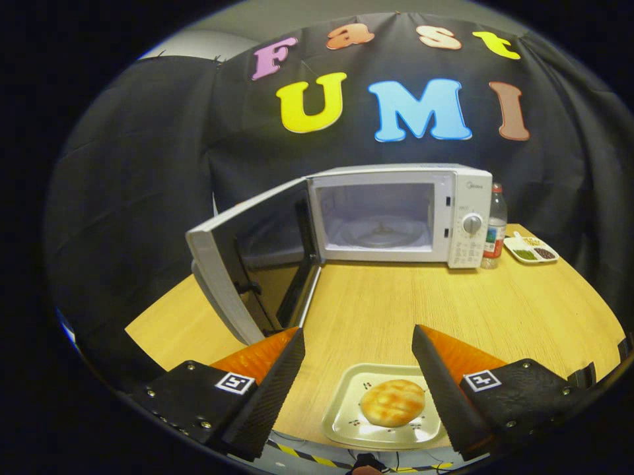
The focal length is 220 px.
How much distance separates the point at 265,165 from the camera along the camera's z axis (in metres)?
0.901

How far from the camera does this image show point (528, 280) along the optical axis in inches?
11.04

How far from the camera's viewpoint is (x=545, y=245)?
1.181 feet

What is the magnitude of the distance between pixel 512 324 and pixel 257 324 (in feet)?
1.209

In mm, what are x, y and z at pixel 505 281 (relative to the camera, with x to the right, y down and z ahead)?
(376, 101, 306)

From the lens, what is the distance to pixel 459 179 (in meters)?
0.316

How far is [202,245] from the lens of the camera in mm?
173

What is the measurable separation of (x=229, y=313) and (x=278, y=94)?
0.994 metres

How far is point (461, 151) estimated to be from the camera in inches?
22.47

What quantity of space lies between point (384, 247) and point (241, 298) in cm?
36.4

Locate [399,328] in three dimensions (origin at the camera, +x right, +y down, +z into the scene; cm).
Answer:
(12.0, 16.1, 28.5)

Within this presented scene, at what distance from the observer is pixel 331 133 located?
754mm

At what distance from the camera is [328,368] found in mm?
242

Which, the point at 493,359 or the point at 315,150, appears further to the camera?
the point at 315,150

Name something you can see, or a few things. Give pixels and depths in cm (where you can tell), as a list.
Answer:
- round golden bun (392,402): 13.9 cm
- pale square plate (343,422)
- small white divided dish (531,251): 36.2 cm
- white microwave (459,218): 34.8 cm
- glass turntable (383,234)
- wooden table (512,309): 23.4 cm

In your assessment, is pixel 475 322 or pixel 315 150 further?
pixel 315 150

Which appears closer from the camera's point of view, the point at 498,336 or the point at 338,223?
the point at 498,336

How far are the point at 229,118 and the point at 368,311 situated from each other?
1118mm
